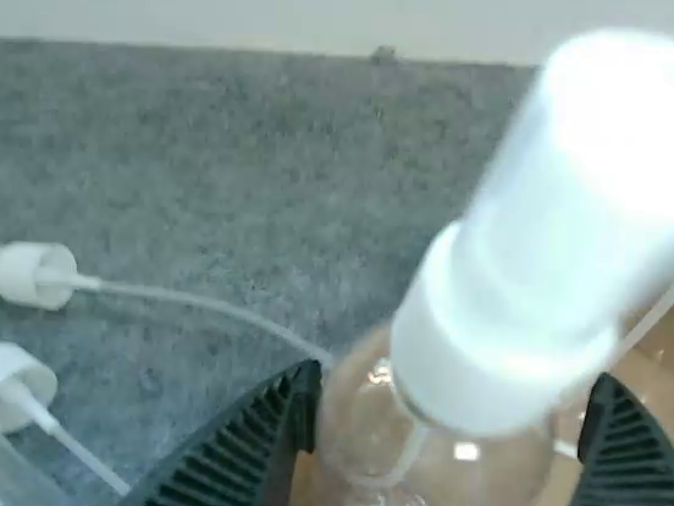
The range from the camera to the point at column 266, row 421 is 10.0 cm.
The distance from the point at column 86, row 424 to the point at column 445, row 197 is 16.8 cm.
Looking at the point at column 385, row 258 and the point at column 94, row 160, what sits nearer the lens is the point at column 385, row 258.
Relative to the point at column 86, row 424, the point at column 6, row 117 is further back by 10.5 cm.
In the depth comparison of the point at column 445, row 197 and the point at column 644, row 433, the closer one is the point at column 644, row 433.
